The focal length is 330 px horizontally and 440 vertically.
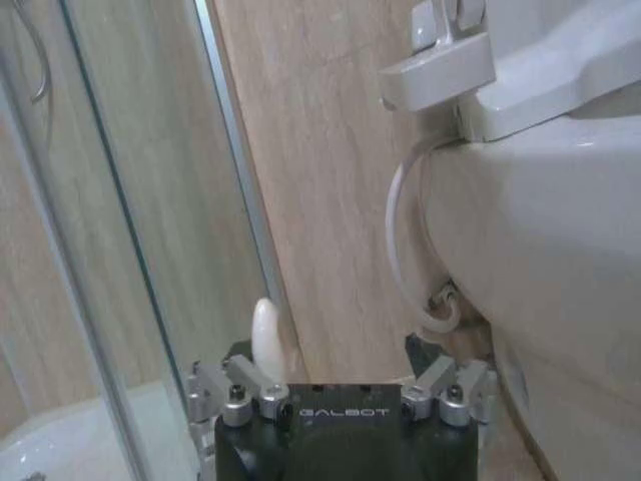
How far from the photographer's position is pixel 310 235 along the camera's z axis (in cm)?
79.6

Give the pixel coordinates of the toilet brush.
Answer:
[262,335]

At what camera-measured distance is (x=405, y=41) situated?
674 mm

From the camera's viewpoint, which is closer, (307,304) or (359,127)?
(359,127)

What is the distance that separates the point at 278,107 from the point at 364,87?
195 mm

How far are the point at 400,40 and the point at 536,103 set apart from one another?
0.414 meters

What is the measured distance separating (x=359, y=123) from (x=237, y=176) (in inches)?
11.18

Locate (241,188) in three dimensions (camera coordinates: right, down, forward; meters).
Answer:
(-0.184, -0.096, 0.731)

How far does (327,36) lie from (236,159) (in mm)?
282

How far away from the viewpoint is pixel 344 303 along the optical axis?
817mm

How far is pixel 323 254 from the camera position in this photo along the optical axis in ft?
2.633

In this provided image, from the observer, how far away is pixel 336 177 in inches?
29.85

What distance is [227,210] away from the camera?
0.720m

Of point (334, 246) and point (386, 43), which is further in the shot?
point (334, 246)

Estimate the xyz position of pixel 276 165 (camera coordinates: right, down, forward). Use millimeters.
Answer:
(-110, -141, 769)

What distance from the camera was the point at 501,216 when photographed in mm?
318

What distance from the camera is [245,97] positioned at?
74.6cm
